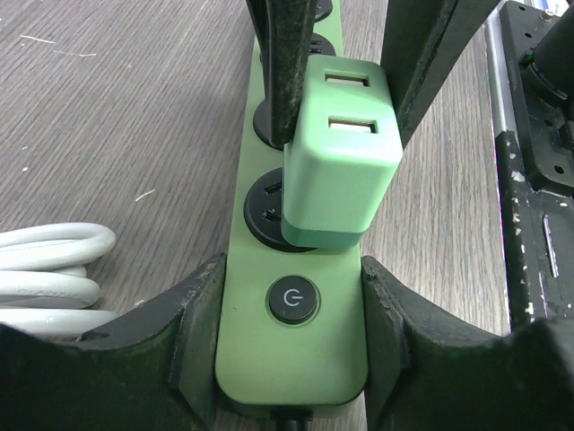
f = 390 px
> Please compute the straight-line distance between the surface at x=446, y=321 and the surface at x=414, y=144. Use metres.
0.160 m
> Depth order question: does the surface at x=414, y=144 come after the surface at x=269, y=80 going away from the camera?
yes
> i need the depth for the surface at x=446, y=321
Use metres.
0.082 m
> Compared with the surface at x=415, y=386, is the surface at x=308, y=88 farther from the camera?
yes
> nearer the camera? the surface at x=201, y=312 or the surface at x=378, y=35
the surface at x=201, y=312
